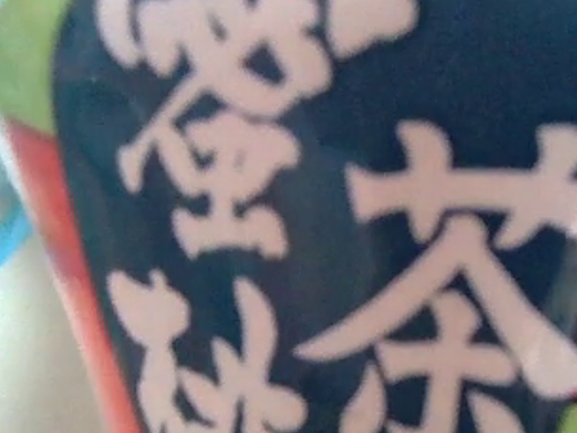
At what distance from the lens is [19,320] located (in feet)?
0.805

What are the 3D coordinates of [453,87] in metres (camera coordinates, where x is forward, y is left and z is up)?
(0.045, -0.010, 0.008)

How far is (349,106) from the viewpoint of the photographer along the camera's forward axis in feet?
0.151

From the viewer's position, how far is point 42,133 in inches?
2.18

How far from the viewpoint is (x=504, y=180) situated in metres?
0.044

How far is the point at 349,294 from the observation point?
4.6 centimetres

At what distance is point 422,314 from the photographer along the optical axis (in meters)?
0.045

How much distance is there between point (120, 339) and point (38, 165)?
1.4 centimetres

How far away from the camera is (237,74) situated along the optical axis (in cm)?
4.8

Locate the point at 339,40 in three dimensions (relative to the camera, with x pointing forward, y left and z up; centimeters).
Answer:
(4.6, -0.3, 1.0)

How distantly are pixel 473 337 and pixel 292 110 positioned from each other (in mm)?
18

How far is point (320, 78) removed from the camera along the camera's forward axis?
4.6 cm

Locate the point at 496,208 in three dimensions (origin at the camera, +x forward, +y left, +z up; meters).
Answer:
(0.044, -0.013, 0.000)

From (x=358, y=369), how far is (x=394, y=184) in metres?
0.012

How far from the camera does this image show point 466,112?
45mm

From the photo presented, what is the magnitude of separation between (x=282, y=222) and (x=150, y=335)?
13 millimetres
